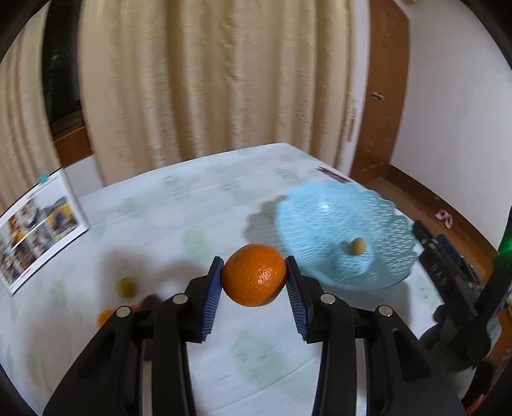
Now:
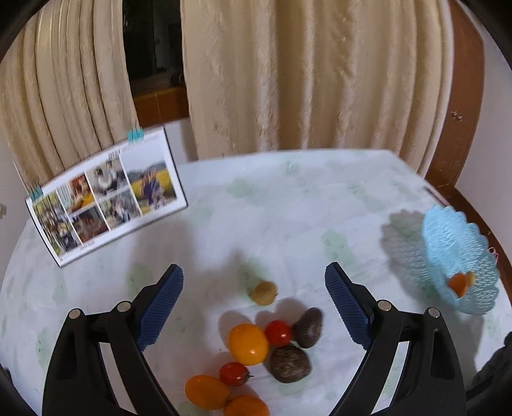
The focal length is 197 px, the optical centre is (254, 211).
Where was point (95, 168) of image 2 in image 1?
[21, 208]
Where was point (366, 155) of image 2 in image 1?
[253, 152]
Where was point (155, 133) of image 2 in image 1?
[57, 174]
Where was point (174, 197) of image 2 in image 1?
[78, 223]
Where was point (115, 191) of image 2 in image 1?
[36, 225]
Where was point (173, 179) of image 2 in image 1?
[75, 209]
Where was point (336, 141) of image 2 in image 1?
[232, 145]
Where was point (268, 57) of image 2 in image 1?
[151, 82]
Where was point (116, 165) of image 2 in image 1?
[34, 204]
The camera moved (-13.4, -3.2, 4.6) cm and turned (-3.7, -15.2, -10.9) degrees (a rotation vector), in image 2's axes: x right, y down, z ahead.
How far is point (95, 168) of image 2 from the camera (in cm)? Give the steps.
Same point in image 1: (21, 208)
Lens distortion: too large to triangulate
Estimated depth ≈ 22.4 cm
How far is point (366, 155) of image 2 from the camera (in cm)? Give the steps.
Same point in image 1: (253, 152)
Lens distortion: too large to triangulate
Estimated depth ≈ 45.4 cm
